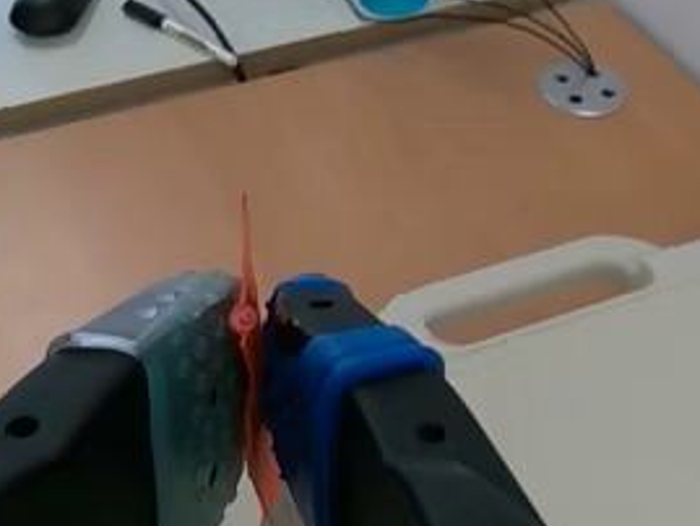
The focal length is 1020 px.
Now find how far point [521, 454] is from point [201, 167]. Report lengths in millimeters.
491 mm

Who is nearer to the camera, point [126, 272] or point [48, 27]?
Point [126, 272]

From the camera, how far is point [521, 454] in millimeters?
363 mm

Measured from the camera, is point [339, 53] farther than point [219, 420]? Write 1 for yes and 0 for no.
1

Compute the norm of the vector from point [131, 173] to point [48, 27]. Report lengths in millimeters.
186 mm

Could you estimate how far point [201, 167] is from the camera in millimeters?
798 mm

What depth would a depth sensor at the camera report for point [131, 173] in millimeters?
792 mm

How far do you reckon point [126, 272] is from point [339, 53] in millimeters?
308 mm

